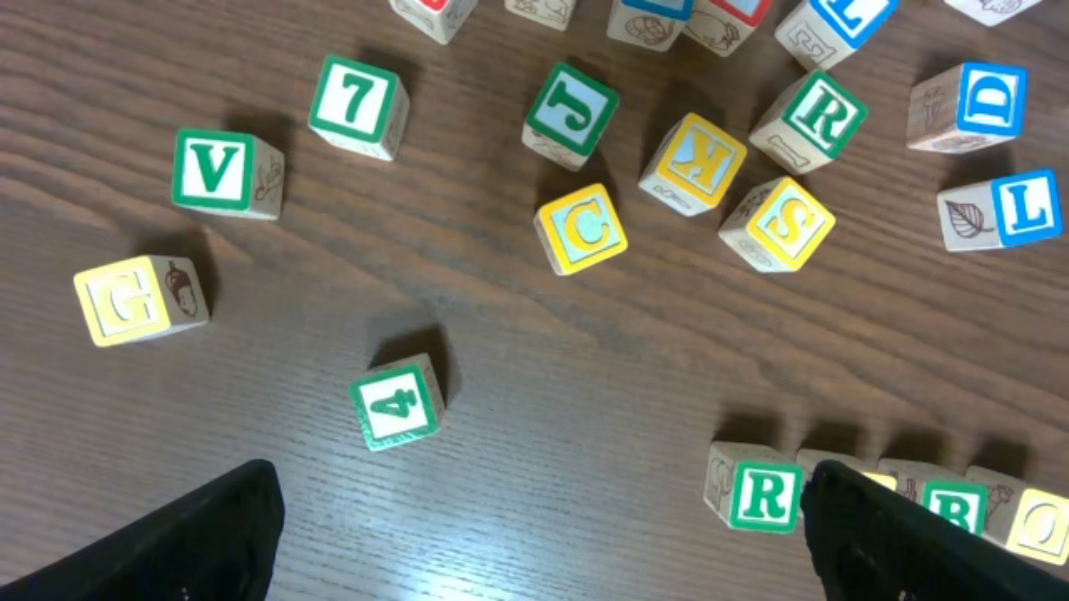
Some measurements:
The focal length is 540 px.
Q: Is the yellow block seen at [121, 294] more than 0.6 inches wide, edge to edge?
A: Yes
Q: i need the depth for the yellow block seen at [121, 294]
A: 20.9 centimeters
